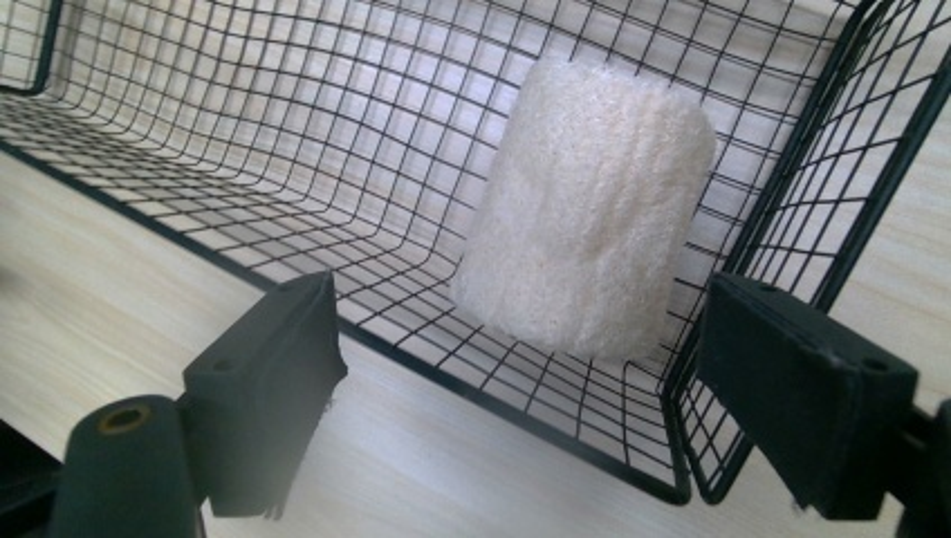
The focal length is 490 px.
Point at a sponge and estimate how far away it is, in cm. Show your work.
Pixel: (564, 279)
Opposite edges: (544, 345), (625, 75)
Apparent size = sqrt((625 - 544)^2 + (345 - 75)^2) = 282 px
Physical size: about 7.4 cm
Depth = focal length * physical size / apparent size = 490 * 7.4 / 282 = 12.9 cm
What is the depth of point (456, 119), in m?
0.20
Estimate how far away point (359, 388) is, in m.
0.23
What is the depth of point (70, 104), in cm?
27.1
